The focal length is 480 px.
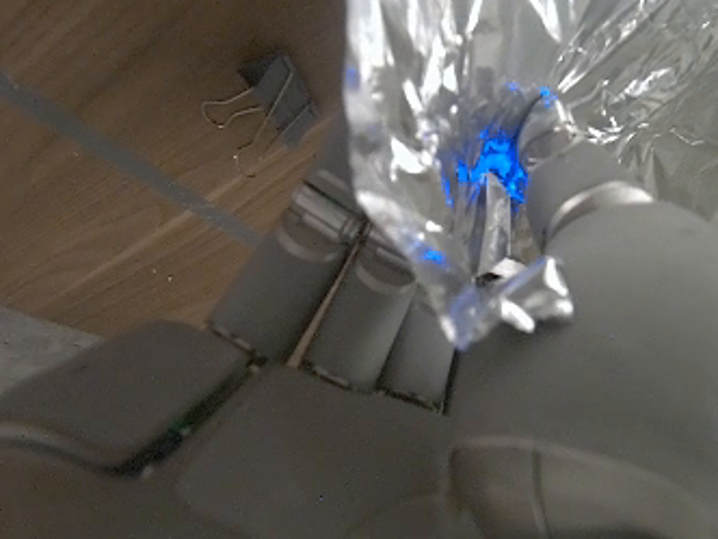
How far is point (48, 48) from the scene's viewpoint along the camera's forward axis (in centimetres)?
31.2

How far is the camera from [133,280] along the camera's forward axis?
49.3cm

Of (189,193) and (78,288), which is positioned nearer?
(189,193)

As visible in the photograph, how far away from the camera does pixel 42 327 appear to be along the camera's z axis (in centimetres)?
53.0

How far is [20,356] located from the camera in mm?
512

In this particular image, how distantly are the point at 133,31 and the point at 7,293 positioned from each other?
0.299 meters

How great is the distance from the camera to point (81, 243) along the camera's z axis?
1.467 feet

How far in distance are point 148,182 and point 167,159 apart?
0.094 ft

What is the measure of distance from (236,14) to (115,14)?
0.208 ft

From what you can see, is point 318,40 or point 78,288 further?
point 78,288

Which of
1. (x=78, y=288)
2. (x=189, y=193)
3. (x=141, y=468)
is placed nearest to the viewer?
(x=141, y=468)

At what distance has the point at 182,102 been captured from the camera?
1.130 ft

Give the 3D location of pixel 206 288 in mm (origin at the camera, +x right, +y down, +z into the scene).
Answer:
(-148, 19, 517)

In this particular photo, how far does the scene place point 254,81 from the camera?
0.322 m

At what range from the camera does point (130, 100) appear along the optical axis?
1.119 feet

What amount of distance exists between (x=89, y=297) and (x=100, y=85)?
241mm

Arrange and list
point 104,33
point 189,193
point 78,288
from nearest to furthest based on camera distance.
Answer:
point 104,33 → point 189,193 → point 78,288

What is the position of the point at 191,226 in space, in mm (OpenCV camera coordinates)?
(-138, -33, 441)

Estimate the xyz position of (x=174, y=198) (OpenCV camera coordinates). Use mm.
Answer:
(-142, -51, 413)

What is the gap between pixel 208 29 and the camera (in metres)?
0.306

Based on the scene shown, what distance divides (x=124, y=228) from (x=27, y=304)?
0.490 feet

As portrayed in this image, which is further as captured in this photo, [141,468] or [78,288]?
[78,288]

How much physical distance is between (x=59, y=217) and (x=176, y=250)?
8.5cm
